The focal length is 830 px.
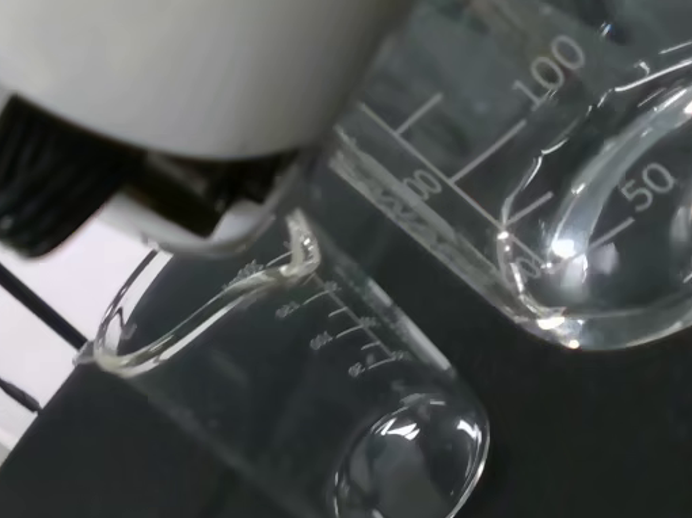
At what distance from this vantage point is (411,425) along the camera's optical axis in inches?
10.32

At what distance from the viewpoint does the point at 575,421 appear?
22.6cm

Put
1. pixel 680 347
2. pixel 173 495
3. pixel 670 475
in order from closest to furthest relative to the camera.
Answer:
pixel 670 475, pixel 680 347, pixel 173 495

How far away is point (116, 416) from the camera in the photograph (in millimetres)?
421

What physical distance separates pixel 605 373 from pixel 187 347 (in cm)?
11.5

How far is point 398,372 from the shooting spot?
26.6 cm

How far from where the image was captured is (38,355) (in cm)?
157.8

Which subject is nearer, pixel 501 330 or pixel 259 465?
pixel 259 465

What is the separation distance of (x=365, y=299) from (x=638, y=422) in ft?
0.261

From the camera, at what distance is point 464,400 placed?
0.253 meters

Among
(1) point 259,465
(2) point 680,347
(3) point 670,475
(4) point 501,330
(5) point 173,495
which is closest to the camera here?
(3) point 670,475

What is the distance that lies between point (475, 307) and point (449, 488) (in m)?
0.074

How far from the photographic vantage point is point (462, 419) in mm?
250

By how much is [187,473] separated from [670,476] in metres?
0.202

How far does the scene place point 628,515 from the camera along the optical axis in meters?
0.196

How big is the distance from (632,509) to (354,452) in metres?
0.099

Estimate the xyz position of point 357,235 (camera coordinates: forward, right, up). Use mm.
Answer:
(386, 5, 11)

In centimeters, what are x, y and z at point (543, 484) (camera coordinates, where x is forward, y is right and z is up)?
(21.8, 5.2, -5.9)

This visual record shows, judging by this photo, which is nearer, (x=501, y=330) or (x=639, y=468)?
(x=639, y=468)

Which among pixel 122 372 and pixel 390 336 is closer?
pixel 122 372

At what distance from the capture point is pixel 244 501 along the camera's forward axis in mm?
298

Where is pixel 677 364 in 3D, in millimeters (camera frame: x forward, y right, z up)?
(217, 86, -27)

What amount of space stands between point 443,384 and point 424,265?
0.085 meters
